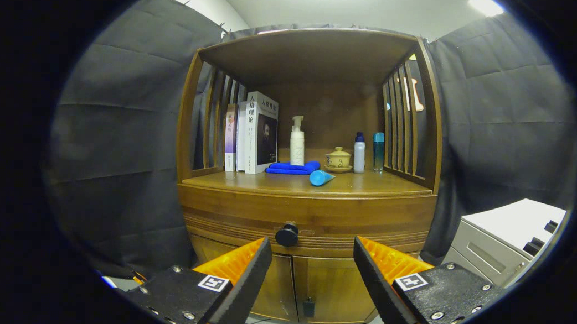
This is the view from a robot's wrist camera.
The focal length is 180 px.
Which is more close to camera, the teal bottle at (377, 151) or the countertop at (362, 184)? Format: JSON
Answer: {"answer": "countertop"}
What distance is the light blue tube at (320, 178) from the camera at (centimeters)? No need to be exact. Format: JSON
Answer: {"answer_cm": 34}
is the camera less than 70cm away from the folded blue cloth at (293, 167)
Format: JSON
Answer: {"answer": true}
